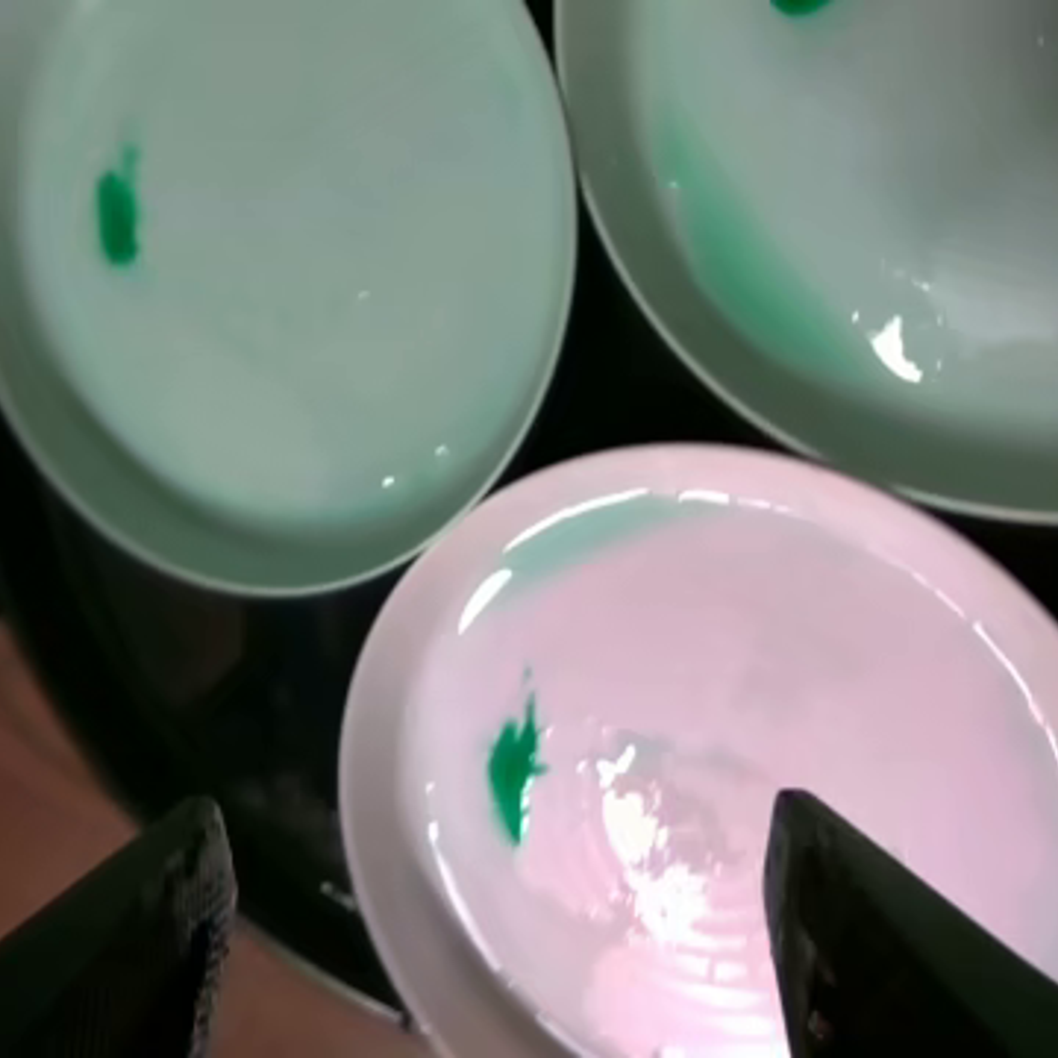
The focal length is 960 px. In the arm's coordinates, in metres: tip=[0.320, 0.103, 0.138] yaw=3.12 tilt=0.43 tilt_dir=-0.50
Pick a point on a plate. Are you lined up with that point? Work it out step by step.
Plate: at (695, 633)
Where the gripper would land: (707, 555)
Gap right in the picture: about -0.003 m
Gap up in the picture: about -0.020 m
Picture right, in the arm's axes = (cos(yaw), sin(yaw)) = (cos(3.12), sin(3.12)) = (-1.000, 0.022)
Picture up, in the arm's axes = (-sin(yaw), cos(yaw)) = (-0.022, -1.000)
Move = gap right * picture right + gap up * picture up = -0.003 * (-1.000, 0.022) + (-0.020) * (-0.022, -1.000) = (0.003, 0.020) m
Goal = tip + move = (0.320, 0.103) + (0.003, 0.020) = (0.323, 0.123) m
Distance to move = sqrt(0.003^2 + 0.020^2) = 0.02022 m
Lined up (within 0.02 m)? 0.02022 >= 0.02, so no
